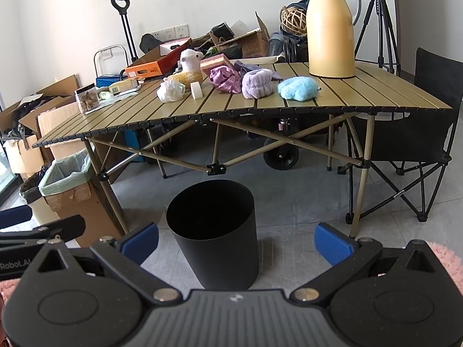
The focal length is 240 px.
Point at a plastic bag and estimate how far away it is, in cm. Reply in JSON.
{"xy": [171, 90], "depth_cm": 56.2}
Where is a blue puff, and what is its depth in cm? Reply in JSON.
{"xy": [300, 89], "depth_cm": 44.4}
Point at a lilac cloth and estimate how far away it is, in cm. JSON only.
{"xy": [257, 84], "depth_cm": 47.9}
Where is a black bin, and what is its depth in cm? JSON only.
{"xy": [210, 218], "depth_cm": 70.9}
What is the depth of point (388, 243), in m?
0.675
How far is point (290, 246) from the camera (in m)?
0.757
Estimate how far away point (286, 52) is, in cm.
86.2
